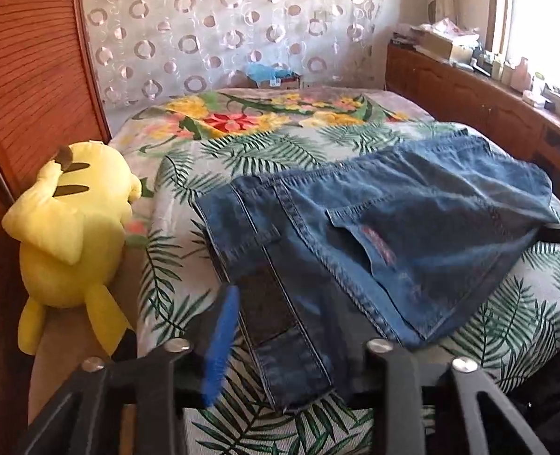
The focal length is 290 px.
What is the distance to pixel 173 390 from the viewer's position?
6.0cm

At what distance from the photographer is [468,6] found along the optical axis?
4.217 feet

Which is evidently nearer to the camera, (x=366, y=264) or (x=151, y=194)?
(x=366, y=264)

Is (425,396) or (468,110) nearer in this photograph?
(425,396)

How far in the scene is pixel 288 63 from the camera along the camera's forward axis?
1870 mm

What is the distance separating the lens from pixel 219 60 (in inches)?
69.13

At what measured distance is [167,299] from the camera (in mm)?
240

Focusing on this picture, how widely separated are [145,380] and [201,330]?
0.027 metres

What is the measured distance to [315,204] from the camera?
0.276 meters

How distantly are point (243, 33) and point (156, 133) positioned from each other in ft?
4.088

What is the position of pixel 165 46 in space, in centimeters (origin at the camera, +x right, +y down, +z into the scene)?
(-78.5, -123.0, 157.8)

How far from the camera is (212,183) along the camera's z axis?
0.370m

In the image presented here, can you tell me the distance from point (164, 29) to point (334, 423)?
2.139m

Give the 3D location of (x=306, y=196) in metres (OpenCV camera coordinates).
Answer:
(0.025, -0.030, 0.279)

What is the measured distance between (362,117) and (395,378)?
1263 mm

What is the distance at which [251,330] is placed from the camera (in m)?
0.209

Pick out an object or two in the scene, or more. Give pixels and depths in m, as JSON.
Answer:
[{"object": "yellow plush toy", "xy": [71, 229], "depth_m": 0.380}, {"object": "blue jeans", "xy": [379, 234], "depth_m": 0.262}, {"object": "small box", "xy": [272, 77], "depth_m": 1.783}, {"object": "bed", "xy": [262, 430], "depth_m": 0.163}, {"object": "wooden counter", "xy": [496, 108], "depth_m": 1.168}]

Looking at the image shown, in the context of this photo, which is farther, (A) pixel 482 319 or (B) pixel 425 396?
(A) pixel 482 319
